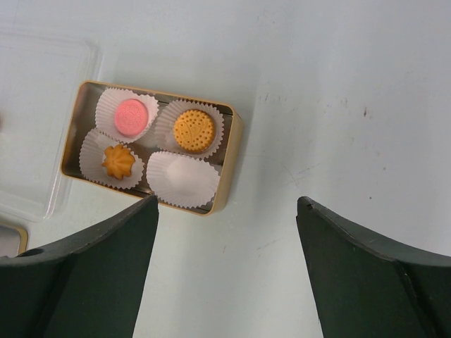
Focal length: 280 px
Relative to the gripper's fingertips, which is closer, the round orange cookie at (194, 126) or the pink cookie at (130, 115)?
The round orange cookie
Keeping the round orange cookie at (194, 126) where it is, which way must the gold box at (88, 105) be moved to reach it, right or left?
Right
